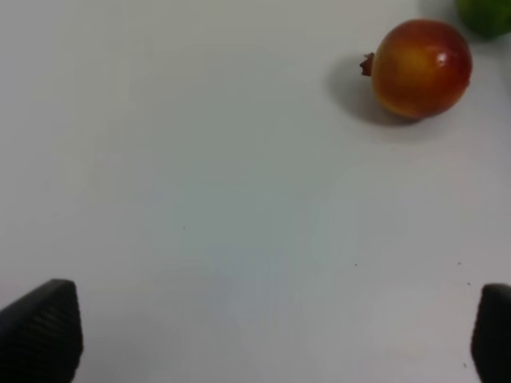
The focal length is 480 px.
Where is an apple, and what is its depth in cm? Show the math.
Location: (421, 57)
Edges: (396, 27), (445, 110)
Size in pixels = sqrt((445 - 396)^2 + (110 - 27)^2) = 96 px
Physical size ≈ 8.0 cm
Distance from the camera = focal length * physical size / size in pixels = 480 * 8.0 / 96 = 40.0 cm
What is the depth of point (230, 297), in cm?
36.5
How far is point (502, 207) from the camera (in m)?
0.396
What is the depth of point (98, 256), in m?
0.388
